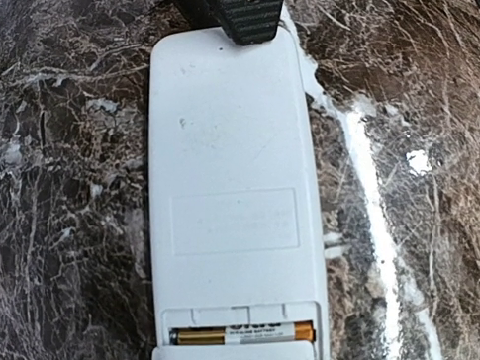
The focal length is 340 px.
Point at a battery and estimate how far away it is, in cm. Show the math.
Location: (290, 330)
Endpoints: (170, 336), (313, 331)
Size in the image = √((313 − 170)² + (336 − 331)²) = 143 px
Physical size ≈ 4.4 cm
Distance from the camera = focal length × physical size / size in the image = 340 × 4.4 / 143 = 10.5 cm
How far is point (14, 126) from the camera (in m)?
0.136
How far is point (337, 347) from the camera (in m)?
0.110
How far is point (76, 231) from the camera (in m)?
0.125
